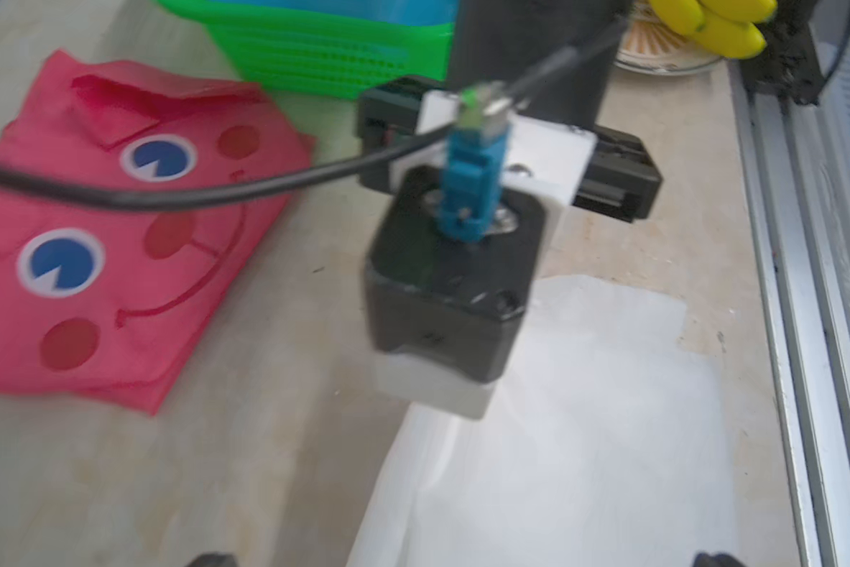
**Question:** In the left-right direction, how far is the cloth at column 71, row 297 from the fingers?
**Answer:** Left: 0.245 m.

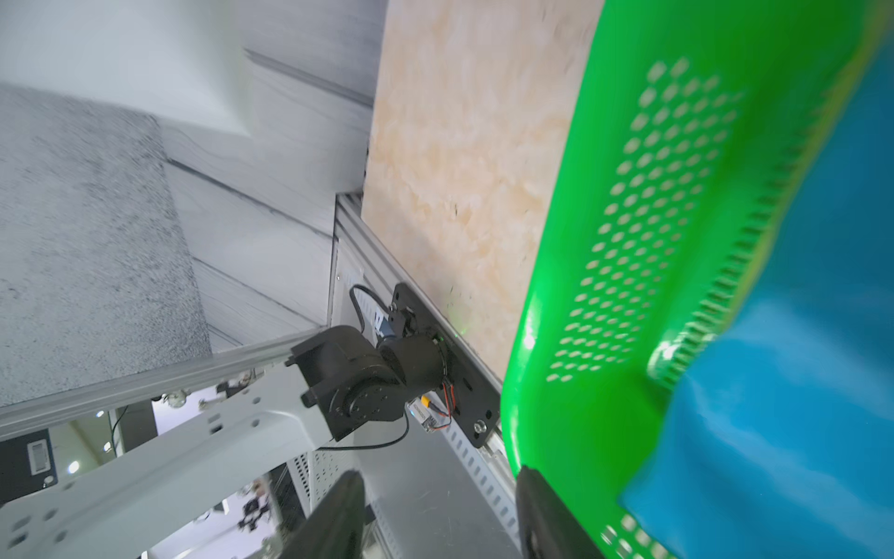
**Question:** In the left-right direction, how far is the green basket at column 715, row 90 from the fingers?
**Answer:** Right: 0.101 m.

